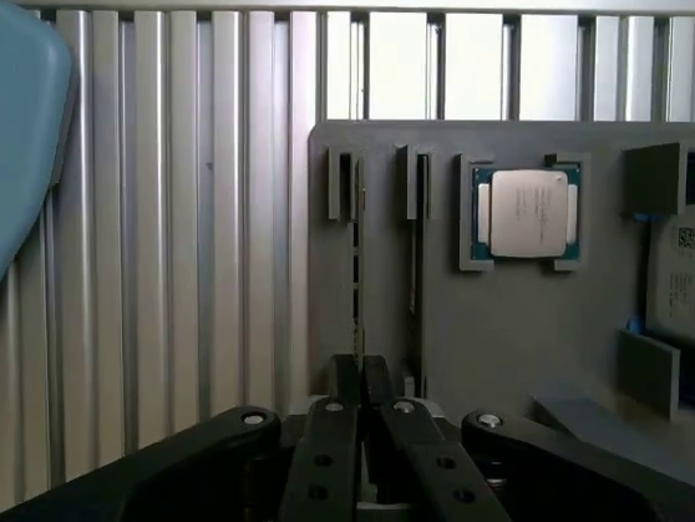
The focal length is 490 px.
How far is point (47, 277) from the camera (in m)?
0.258
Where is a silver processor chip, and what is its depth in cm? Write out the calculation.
Location: (529, 198)
Edges: (480, 213), (568, 213)
Span in the image = 568 - 480 = 88 px
Physical span ≈ 4.3 cm
Distance = focal length · physical span / span in the image = 490 · 4.3 / 88 = 23.9 cm
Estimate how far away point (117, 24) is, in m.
0.252
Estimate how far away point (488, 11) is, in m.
0.255
